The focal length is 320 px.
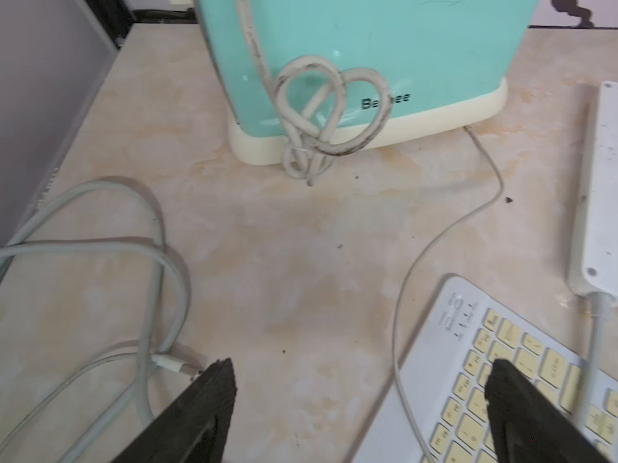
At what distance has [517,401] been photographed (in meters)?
0.08

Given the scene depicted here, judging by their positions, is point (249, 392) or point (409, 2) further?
point (249, 392)

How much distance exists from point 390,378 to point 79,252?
26.4 cm

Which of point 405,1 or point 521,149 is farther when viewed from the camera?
point 521,149

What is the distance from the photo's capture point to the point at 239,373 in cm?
24.5

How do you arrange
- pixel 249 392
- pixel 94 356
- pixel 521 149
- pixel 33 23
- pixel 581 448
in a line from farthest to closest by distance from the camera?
pixel 33 23 → pixel 521 149 → pixel 94 356 → pixel 249 392 → pixel 581 448

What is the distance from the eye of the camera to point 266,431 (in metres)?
0.23

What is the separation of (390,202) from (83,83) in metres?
0.40

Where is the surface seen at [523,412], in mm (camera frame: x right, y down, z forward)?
(51, 40, 74)

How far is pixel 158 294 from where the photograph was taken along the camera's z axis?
0.889ft

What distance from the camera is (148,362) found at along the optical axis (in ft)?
0.82

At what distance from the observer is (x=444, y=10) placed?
0.653 ft

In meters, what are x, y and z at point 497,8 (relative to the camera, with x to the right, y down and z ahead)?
(0.138, -0.153, 0.205)

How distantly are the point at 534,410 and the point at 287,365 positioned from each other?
0.625 ft

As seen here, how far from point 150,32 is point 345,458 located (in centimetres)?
46.5

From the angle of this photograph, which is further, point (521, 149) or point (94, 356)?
point (521, 149)

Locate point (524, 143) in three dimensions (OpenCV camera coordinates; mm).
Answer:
(218, -83, 291)

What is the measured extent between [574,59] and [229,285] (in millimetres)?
450

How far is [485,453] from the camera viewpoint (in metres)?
0.20

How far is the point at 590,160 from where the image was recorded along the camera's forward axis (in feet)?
0.83

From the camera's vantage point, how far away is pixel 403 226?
273 mm

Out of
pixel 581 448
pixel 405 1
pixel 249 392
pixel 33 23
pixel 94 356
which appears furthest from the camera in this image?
pixel 33 23

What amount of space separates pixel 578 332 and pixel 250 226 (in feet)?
0.89
